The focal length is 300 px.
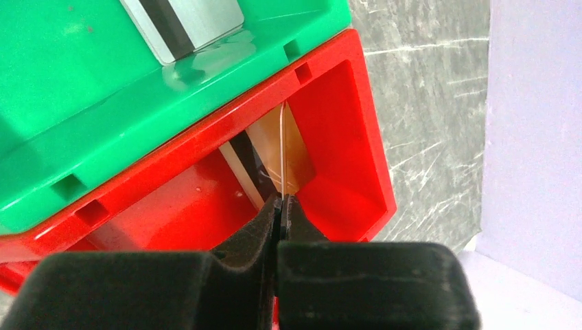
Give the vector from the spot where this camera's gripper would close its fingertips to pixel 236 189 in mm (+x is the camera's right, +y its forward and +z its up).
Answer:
(-36, 59, 1)

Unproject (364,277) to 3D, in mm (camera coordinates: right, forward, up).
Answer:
(7, 31, -12)

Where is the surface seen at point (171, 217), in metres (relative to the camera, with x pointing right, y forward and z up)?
(-0.079, 0.187, -0.034)

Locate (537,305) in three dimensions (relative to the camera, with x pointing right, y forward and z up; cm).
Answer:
(36.8, 44.9, -21.6)

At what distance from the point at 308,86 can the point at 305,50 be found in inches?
2.03

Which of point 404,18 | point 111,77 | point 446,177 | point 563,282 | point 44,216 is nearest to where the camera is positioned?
point 44,216

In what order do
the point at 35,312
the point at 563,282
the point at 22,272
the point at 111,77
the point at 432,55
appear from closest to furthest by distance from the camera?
the point at 35,312 → the point at 22,272 → the point at 111,77 → the point at 432,55 → the point at 563,282

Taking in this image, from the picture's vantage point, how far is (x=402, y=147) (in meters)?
0.314

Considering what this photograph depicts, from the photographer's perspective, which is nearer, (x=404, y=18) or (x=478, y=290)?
(x=404, y=18)

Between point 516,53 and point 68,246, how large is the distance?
1.441 feet

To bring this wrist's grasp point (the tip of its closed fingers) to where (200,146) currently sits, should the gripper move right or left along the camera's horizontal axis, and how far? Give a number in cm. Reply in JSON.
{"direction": "left", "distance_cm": 2.8}

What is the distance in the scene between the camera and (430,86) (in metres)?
0.312

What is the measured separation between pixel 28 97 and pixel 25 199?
78 mm

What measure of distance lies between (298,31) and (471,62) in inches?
12.23

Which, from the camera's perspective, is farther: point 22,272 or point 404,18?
point 404,18

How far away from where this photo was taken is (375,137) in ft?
0.534

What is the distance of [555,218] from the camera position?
405mm

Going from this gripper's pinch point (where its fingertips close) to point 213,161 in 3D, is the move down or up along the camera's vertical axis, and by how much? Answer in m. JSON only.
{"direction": "up", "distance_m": 0.020}

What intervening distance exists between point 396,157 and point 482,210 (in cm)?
28.8

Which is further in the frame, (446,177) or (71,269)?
(446,177)

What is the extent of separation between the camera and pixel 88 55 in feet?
0.456

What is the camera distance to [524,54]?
337mm

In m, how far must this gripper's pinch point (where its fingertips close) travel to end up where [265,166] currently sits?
0.066

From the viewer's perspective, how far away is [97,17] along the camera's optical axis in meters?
0.137

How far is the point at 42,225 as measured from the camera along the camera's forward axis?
3.35 inches

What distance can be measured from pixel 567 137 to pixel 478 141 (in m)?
0.093

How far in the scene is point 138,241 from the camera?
179 millimetres
